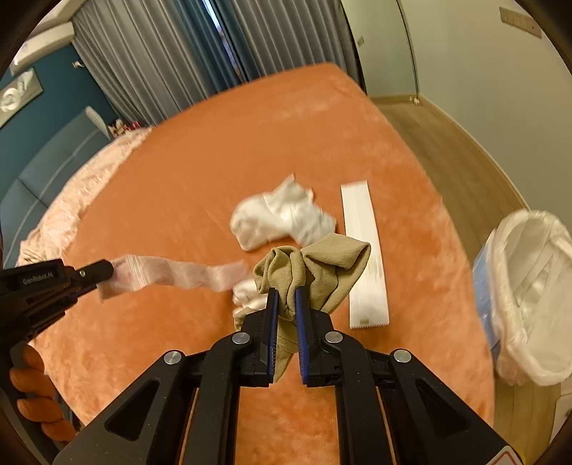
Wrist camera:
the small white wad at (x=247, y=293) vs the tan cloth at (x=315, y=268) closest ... tan cloth
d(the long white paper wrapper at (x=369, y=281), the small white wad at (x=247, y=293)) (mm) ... 143
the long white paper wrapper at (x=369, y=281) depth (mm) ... 243
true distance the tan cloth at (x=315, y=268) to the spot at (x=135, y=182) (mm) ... 900
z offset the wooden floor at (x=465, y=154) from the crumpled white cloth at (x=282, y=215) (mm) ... 614
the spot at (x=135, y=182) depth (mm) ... 726
